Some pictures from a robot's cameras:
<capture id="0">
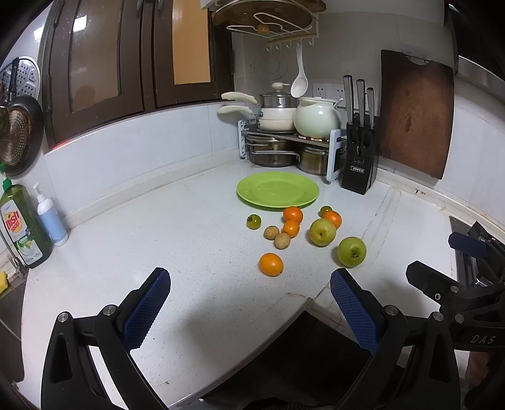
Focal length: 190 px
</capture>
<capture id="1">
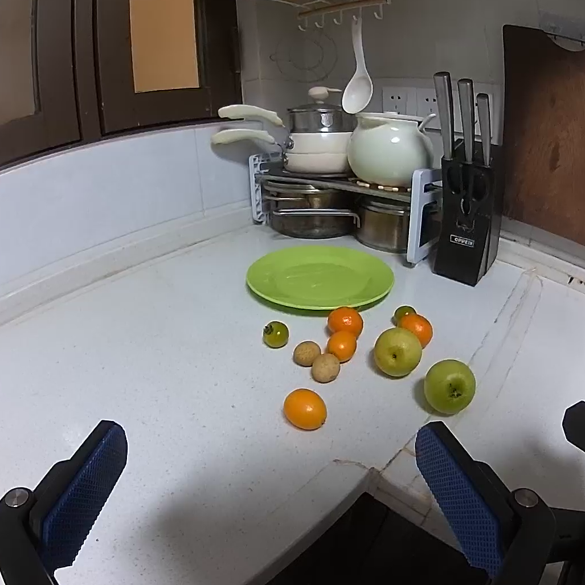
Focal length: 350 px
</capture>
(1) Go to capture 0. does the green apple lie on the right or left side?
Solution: right
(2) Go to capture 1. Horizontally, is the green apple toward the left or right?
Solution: right
